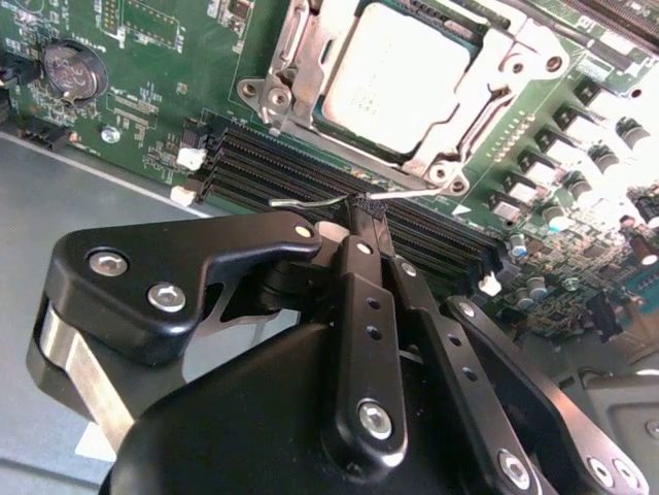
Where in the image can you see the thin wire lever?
[283, 203]

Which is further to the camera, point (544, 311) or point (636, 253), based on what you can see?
point (544, 311)

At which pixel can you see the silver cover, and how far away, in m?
(492,76), 0.136 m

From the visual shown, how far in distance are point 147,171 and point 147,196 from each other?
0.012m

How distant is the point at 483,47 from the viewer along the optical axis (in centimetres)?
13.1

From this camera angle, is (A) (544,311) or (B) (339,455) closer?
(B) (339,455)

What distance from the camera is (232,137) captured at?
16.8 cm

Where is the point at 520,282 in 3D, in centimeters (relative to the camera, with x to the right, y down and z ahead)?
(9.8, 1.9, 20.6)

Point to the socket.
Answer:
(276, 97)

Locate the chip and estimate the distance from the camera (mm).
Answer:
(395, 72), 138 mm

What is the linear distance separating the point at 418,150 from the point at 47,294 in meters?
0.128

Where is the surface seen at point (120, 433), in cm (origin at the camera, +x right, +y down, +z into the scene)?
(-3.2, 2.9, 6.3)

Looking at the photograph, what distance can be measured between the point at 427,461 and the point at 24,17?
19.7 cm

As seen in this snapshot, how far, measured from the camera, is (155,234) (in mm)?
86

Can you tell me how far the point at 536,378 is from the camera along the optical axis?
100 millimetres

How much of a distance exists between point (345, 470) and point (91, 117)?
0.593 feet

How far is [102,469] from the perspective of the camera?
11.4 centimetres

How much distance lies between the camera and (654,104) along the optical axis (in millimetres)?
143

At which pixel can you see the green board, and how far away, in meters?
[133, 62], 0.157 meters

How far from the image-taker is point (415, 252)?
199mm

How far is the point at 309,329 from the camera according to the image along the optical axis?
87mm
